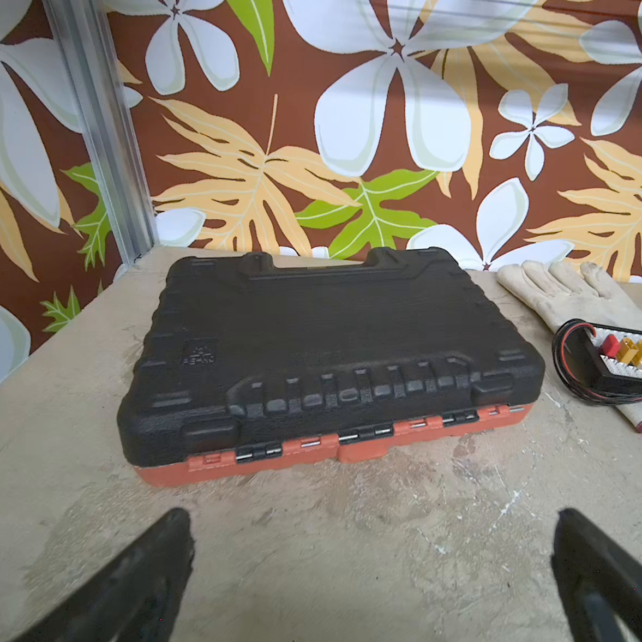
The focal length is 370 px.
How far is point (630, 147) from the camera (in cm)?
44.1
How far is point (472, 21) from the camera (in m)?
0.379
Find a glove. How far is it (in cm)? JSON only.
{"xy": [562, 294], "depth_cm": 40.9}
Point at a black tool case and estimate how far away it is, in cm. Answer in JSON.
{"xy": [282, 353], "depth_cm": 23.3}
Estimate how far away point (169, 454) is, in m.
0.194
